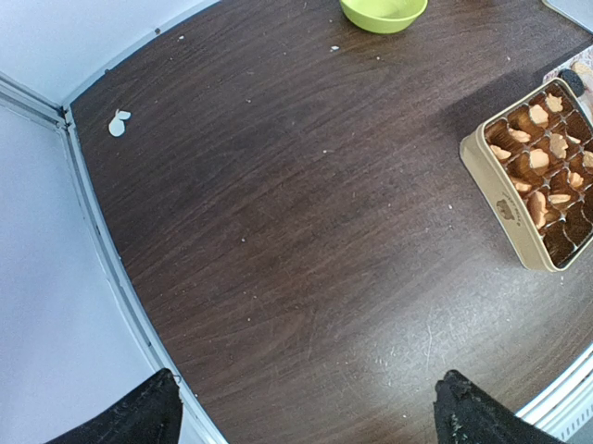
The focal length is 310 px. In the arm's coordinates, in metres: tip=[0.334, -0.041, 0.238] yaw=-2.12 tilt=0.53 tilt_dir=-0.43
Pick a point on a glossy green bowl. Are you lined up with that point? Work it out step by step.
Glossy green bowl: pixel (377, 11)
Where the gripper would land: (323, 304)
Gap right in the image ≈ 0.078 m
Gap up in the image ≈ 0.369 m
Image right, in the arm's axes = (cos(yaw), sin(yaw)) = (cos(-2.12), sin(-2.12)) = (-0.522, -0.853)
Image up, in the arm's axes = (-sin(yaw), cos(yaw)) = (0.853, -0.522)
Move = gap right * image right + gap up * image up = 0.078 * (-0.522, -0.853) + 0.369 * (0.853, -0.522) = (0.274, -0.259) m
Goal = tip + move = (0.334, -0.041) + (0.274, -0.259) = (0.608, -0.300) m
Distance to move = sqrt(0.274^2 + (-0.259)^2) = 0.377 m
Lined up (within 0.02 m)? 0.377 >= 0.02, so no
